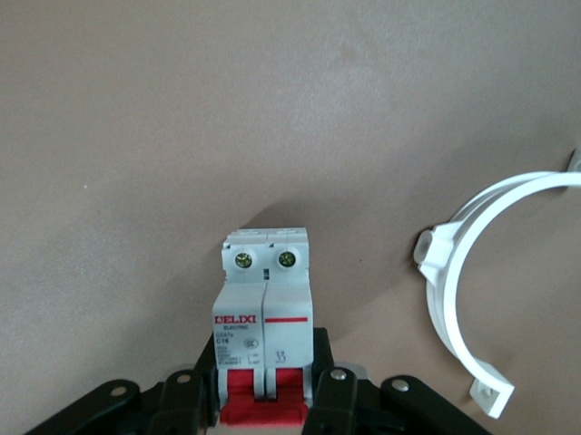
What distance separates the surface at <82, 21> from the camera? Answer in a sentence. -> From where the picture was taken, the surface at <82, 21> is about 163 millimeters away.
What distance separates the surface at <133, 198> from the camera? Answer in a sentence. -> From where the picture was taken, the surface at <133, 198> is about 177 millimeters away.
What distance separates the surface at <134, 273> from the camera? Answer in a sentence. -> From where the picture was taken, the surface at <134, 273> is about 184 millimeters away.
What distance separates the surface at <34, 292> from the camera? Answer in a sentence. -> From where the picture was taken, the surface at <34, 292> is about 183 millimeters away.
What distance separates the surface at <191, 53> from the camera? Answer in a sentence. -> From where the picture was taken, the surface at <191, 53> is about 167 millimeters away.
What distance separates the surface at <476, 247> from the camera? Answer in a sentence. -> From where the picture was taken, the surface at <476, 247> is about 189 millimeters away.
